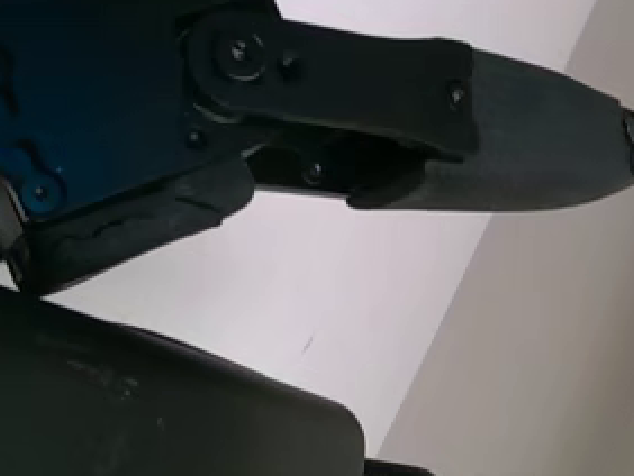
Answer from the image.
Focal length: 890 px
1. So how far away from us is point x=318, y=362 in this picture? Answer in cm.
The camera is 51.1 cm from point x=318, y=362.
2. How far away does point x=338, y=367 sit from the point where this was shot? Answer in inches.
Looks like 21.1 in.
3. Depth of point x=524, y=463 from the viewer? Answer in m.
I'd estimate 0.902 m.
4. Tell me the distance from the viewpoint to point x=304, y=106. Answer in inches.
Roughly 3.5 in.
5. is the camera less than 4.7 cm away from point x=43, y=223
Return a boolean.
False
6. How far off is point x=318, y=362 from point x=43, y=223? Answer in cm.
That's roughly 43.9 cm.
